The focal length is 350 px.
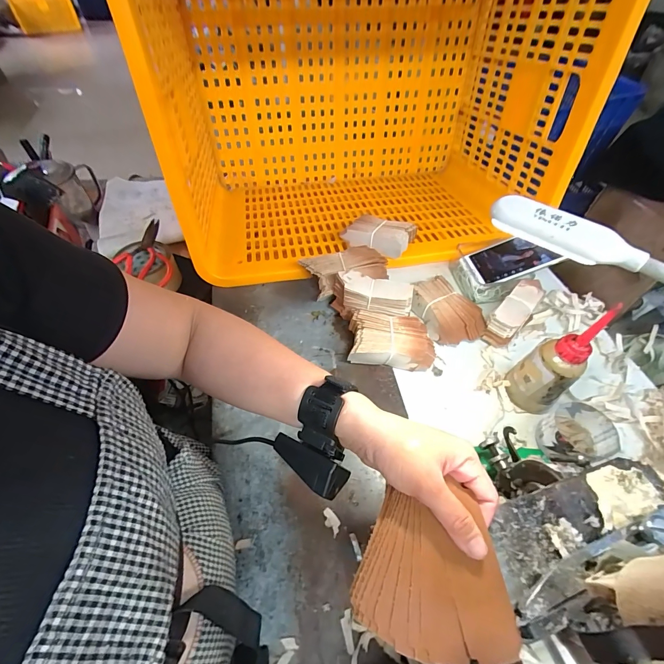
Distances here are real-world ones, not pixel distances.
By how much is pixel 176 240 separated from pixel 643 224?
4.918 ft

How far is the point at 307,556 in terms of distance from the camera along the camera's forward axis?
36.9cm

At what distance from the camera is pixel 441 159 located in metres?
0.873

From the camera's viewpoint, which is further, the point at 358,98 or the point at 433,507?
the point at 358,98

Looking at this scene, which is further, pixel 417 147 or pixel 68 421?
pixel 417 147

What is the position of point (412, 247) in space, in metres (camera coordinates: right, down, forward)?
(0.147, -0.153, 0.630)

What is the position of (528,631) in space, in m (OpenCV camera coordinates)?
(0.124, 0.189, 0.219)

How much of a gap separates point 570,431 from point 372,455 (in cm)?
32.6

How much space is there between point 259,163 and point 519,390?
712 mm

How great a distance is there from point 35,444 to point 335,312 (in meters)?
0.427

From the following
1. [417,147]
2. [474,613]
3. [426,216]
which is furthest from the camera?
[417,147]

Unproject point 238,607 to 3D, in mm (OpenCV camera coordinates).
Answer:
(-71, 210, 264)

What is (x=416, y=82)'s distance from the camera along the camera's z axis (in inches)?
29.47

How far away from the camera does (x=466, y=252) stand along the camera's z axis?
2.011 feet

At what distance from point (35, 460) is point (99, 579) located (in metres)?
0.062

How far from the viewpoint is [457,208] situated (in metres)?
0.733

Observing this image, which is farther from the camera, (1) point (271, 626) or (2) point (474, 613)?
(1) point (271, 626)

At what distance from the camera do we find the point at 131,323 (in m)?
0.272

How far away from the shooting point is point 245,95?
0.707 meters

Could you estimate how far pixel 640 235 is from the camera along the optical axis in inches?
48.68

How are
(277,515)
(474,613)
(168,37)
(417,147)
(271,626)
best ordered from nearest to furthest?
(474,613)
(271,626)
(277,515)
(168,37)
(417,147)

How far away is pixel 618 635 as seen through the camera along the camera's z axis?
16.0cm

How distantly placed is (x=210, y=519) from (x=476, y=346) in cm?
42.0
